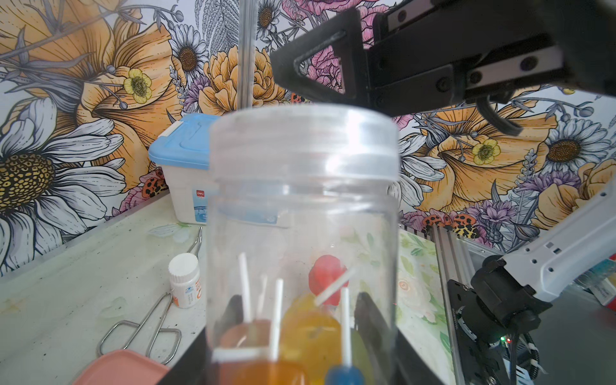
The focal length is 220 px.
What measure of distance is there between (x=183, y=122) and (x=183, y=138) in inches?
3.41

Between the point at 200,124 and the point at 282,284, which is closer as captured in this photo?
the point at 282,284

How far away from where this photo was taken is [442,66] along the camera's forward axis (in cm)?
11.5

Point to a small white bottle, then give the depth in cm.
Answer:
(185, 279), 33.8 cm

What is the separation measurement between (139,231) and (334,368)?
56.4 centimetres

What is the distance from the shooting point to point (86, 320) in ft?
1.089

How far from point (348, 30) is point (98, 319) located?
0.491m

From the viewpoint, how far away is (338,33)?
129 mm

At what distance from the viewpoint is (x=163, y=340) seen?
329 millimetres

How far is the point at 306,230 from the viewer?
55 millimetres

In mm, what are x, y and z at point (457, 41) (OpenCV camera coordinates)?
(76, -66, 106)

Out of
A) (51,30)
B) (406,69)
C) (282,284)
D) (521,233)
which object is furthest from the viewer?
(521,233)

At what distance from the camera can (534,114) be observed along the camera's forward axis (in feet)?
1.635

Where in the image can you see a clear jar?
(303, 186)

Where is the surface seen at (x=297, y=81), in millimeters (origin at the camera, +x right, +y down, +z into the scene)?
(-2, -54, 119)

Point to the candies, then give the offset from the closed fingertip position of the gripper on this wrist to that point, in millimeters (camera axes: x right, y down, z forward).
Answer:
(310, 329), offset (2, -17, -42)

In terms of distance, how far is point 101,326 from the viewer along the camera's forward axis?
329 millimetres

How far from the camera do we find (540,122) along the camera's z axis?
50.0 cm

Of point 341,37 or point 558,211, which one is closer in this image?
point 341,37

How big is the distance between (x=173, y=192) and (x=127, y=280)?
6.63 inches
